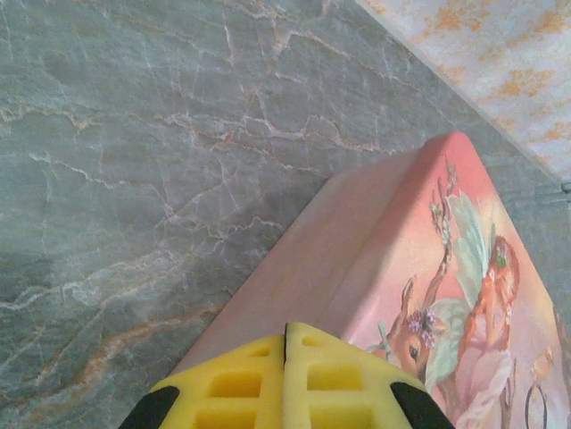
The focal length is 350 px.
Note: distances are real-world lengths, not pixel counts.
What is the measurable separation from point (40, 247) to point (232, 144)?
0.329 feet

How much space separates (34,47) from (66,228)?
73 mm

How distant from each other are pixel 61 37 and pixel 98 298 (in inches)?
4.27

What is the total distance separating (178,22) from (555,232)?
0.579 metres

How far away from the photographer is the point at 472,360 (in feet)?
0.470

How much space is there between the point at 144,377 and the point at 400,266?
11.2 cm

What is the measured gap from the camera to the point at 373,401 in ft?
0.201

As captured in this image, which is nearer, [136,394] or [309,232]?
[136,394]

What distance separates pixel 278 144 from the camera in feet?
0.685

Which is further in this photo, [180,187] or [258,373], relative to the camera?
[180,187]

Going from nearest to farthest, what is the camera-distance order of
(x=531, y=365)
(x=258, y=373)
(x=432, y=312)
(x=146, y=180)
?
(x=258, y=373)
(x=432, y=312)
(x=146, y=180)
(x=531, y=365)

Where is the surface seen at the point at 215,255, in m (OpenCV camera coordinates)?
(-0.032, 0.020, 0.173)

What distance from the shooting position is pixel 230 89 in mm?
193

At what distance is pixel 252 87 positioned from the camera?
203mm

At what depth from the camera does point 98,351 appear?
13.6cm

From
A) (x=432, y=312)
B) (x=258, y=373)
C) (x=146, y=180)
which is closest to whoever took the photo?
(x=258, y=373)

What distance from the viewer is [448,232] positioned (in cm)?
14.7

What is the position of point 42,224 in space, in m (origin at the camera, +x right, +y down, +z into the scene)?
(-0.090, 0.004, 0.131)

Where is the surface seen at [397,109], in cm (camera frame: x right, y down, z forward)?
(9.8, -8.9, 29.6)

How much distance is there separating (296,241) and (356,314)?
7.5 cm

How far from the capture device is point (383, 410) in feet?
0.193

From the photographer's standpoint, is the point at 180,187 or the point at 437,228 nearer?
the point at 437,228

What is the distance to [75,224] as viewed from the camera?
0.452 ft
